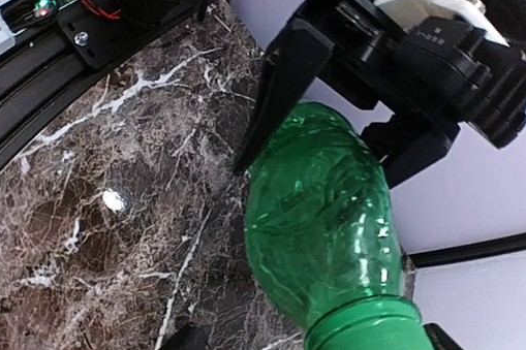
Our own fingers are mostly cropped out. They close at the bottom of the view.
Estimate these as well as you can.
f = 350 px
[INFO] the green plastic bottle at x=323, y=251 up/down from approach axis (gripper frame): 2.1 cm up
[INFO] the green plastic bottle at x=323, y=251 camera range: 10.1 cm
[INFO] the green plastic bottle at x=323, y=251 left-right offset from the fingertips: 0.3 cm right
